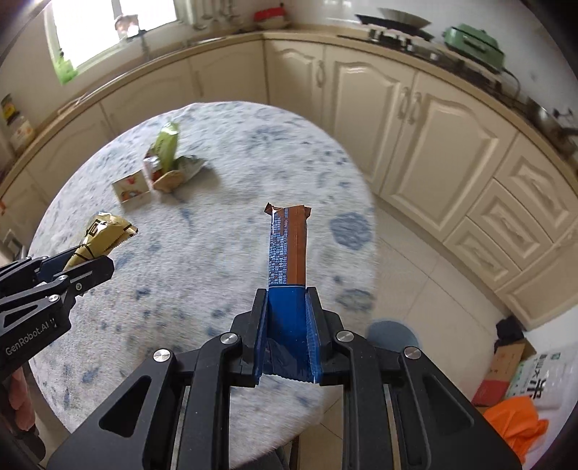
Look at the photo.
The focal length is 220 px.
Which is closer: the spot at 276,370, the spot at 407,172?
The spot at 276,370

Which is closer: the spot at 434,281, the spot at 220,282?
The spot at 220,282

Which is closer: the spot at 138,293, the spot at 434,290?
The spot at 138,293

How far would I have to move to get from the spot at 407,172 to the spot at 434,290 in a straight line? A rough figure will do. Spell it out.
Five hundred forty-four millimetres

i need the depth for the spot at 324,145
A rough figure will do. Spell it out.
Two hundred sixty-three millimetres

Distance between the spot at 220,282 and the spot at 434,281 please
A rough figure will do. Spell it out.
One thousand twenty-nine millimetres

